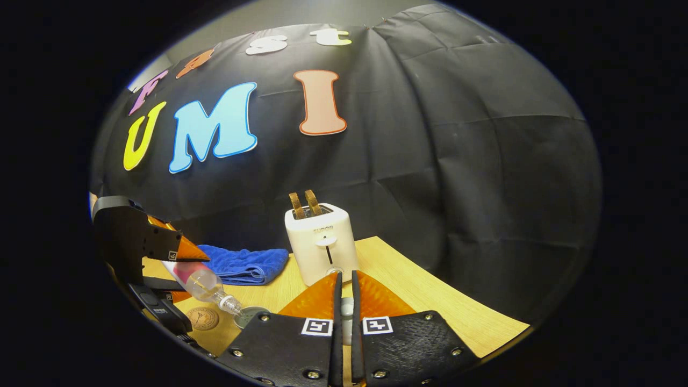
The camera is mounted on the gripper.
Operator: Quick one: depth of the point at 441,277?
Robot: Close to 46.4 centimeters.
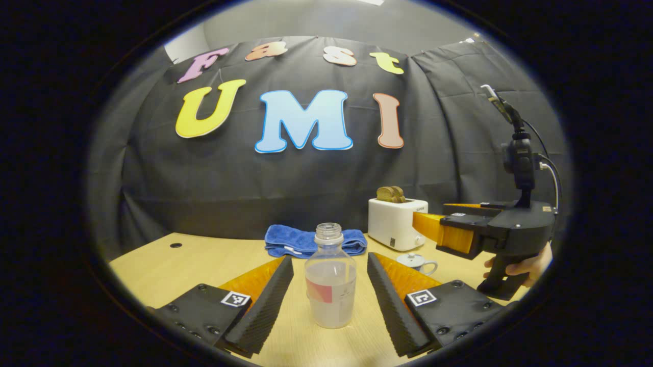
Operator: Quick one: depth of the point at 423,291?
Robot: Close to 6.3 centimeters.
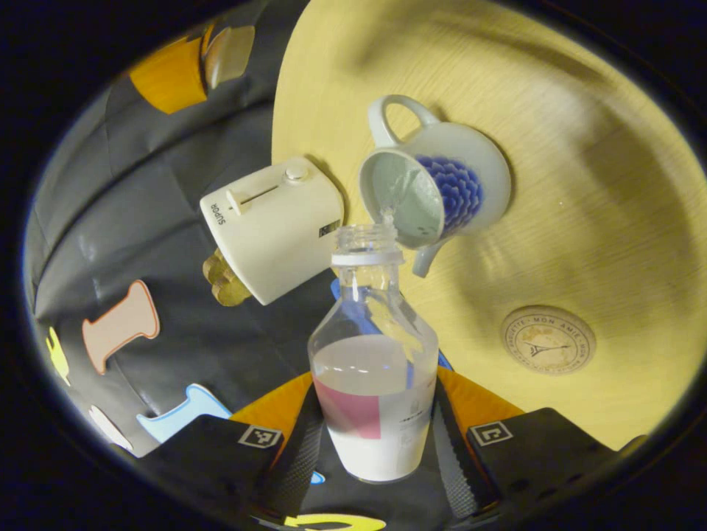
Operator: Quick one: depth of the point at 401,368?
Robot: Close to 8.7 centimeters.
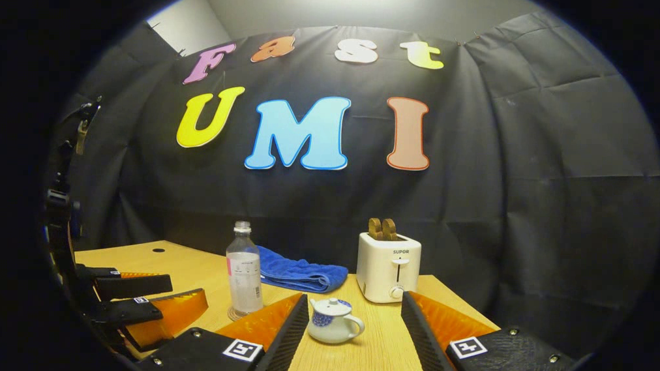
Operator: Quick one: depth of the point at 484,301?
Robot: Close to 42.0 centimeters.
